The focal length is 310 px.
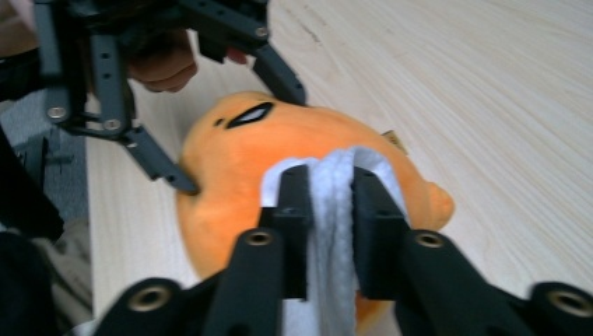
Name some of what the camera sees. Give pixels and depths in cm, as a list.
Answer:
- white wipe (334, 231): 8.5 cm

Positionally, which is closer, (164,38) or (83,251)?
(164,38)

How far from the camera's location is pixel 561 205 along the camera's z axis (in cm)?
20.9

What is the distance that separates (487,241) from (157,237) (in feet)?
0.74

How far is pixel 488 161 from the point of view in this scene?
0.23 metres

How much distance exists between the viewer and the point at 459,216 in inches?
8.28

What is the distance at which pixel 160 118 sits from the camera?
0.29m

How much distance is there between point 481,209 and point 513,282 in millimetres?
50

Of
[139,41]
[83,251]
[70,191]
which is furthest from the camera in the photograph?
[70,191]

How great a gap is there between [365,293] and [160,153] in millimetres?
107

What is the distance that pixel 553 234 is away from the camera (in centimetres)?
19.8

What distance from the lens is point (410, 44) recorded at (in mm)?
335

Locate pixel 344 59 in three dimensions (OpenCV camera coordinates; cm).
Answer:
(5.2, -11.7, 32.7)

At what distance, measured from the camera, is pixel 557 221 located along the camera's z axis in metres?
0.20

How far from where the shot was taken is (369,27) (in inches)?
14.24

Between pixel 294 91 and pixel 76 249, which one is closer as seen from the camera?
pixel 294 91

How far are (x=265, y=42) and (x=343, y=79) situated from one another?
16.5 cm

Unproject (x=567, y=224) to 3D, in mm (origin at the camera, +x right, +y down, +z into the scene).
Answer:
(181, 38, 201)
